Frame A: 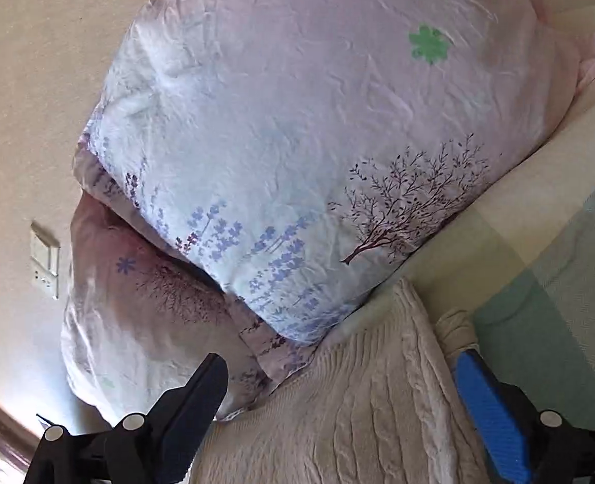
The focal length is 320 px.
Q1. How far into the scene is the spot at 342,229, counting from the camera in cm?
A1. 23 centimeters

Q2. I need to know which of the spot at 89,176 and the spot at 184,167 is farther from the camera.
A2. The spot at 89,176

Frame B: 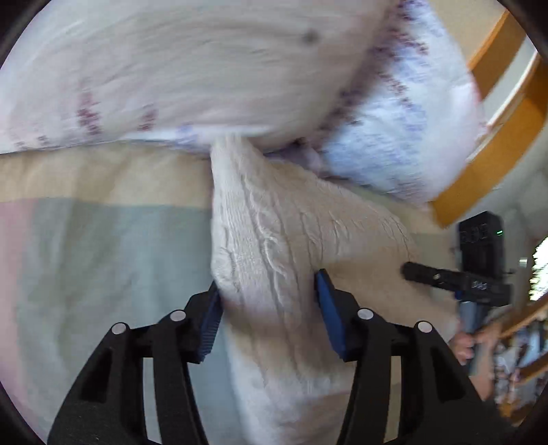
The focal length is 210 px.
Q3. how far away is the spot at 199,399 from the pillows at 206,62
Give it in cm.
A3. 22 centimeters

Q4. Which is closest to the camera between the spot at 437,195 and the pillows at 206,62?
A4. The pillows at 206,62

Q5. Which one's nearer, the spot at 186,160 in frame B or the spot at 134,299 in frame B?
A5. The spot at 134,299 in frame B

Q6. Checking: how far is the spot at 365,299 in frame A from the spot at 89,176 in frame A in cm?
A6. 37 centimeters

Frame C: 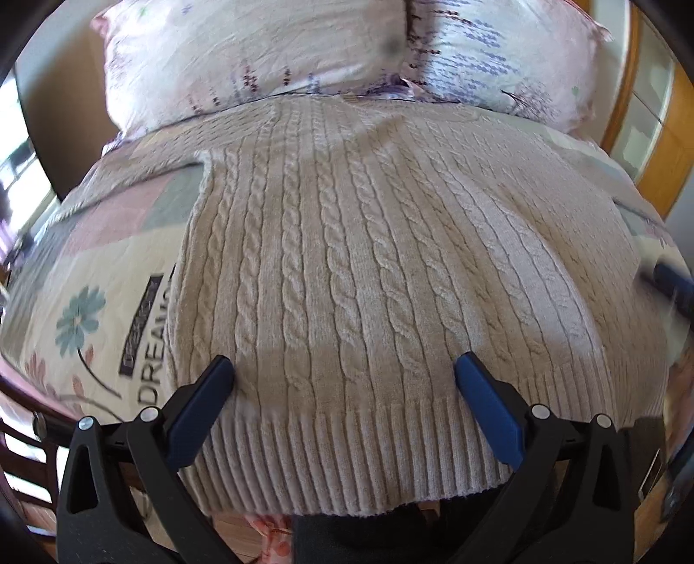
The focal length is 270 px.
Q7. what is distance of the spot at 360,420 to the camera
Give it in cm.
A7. 10 centimeters

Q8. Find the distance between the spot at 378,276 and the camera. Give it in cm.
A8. 14 centimeters

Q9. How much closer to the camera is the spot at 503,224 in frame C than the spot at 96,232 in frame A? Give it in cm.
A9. 19 centimeters

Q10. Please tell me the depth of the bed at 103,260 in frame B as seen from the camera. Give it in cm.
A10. 10 centimeters

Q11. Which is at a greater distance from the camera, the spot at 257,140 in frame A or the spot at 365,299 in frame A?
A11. The spot at 365,299 in frame A

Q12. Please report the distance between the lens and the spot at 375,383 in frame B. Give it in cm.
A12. 4 centimeters

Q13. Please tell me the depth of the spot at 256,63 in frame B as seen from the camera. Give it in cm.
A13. 12 centimeters

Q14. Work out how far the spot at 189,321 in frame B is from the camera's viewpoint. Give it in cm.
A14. 7 centimeters

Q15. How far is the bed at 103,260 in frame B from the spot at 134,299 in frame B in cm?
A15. 3 centimeters

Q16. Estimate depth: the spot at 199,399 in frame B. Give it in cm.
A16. 9 centimeters

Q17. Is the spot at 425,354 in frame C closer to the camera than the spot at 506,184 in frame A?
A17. Yes

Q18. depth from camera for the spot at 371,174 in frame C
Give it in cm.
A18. 20 centimeters

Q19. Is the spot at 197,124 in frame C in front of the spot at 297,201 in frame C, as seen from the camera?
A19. No

